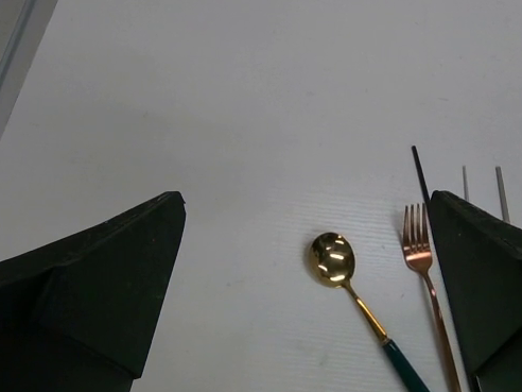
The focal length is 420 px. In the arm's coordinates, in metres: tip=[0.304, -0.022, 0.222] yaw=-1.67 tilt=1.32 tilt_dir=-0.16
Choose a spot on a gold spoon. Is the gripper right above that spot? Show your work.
Gold spoon: pixel (330, 254)
Where the gripper would land: (252, 278)
Offset right in the picture: about 0.060 m
Offset up in the picture: about 0.017 m
Picture right, in the arm's axes = (cos(yaw), sin(yaw)) = (cos(-1.67), sin(-1.67)) = (-0.099, -0.995)
Picture up, in the arm's axes = (-sin(yaw), cos(yaw)) = (0.995, -0.099)
Move = offset right * picture right + offset up * picture up = 0.060 * (-0.099, -0.995) + 0.017 * (0.995, -0.099) = (0.011, -0.061) m
New position = tip + move = (0.304, -0.022) + (0.011, -0.061) = (0.315, -0.083) m
Distance to move = sqrt(0.011^2 + (-0.061)^2) = 0.062 m
Lined up (within 0.02 m)? 0.062 >= 0.02, so no
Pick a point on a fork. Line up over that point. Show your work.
Fork: pixel (415, 233)
Where the gripper would land: (252, 278)
Offset right in the picture: about 0.146 m
Offset up in the picture: about 0.044 m
Picture right, in the arm's axes = (cos(yaw), sin(yaw)) = (cos(-1.67), sin(-1.67)) = (-0.099, -0.995)
Picture up, in the arm's axes = (-sin(yaw), cos(yaw)) = (0.995, -0.099)
Move = offset right * picture right + offset up * picture up = 0.146 * (-0.099, -0.995) + 0.044 * (0.995, -0.099) = (0.029, -0.150) m
New position = tip + move = (0.304, -0.022) + (0.029, -0.150) = (0.333, -0.172) m
Distance to move = sqrt(0.029^2 + (-0.150)^2) = 0.153 m
Lined up already (within 0.02 m)? 0.153 >= 0.02, so no
